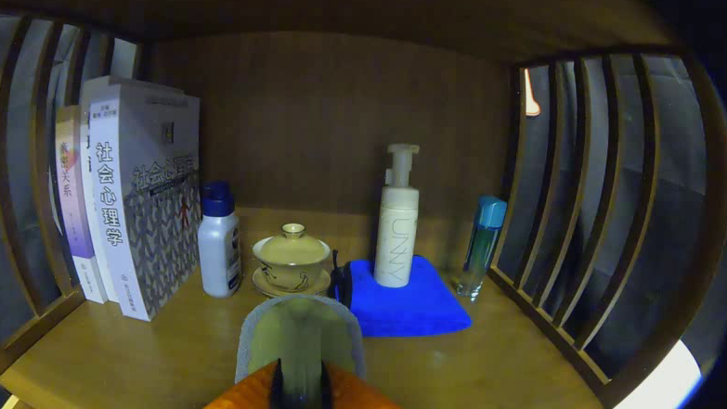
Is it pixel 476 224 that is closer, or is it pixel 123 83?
pixel 123 83

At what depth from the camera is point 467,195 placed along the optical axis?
0.42 metres

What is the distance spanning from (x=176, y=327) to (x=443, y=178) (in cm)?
38.2

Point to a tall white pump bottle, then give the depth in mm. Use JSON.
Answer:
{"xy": [395, 224], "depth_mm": 329}

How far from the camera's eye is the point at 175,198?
0.937ft

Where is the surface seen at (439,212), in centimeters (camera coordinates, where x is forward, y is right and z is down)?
(42.6, 10.9, 1.2)

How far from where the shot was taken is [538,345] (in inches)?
9.97

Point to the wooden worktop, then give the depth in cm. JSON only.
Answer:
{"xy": [136, 363], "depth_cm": 15.9}

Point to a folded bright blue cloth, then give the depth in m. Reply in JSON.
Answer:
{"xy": [408, 306], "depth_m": 0.288}

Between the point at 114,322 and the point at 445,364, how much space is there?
318 mm

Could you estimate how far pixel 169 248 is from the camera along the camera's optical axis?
26.9 centimetres

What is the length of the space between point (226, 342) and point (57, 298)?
0.639 ft

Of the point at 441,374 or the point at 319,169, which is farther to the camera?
the point at 319,169

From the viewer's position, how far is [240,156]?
14.57 inches

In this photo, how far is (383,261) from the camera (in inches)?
13.37

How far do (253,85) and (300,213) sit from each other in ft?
0.68

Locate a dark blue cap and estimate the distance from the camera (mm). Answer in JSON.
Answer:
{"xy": [218, 199], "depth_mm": 269}

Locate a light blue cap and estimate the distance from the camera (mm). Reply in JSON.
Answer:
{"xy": [491, 214], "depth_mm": 327}

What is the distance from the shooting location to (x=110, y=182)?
17.9 centimetres

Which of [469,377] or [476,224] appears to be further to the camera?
[476,224]

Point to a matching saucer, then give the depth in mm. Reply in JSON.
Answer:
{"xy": [266, 286], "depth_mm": 299}

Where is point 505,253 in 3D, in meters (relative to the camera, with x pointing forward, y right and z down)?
(0.407, 0.212, 0.075)

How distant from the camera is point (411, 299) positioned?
1.000ft
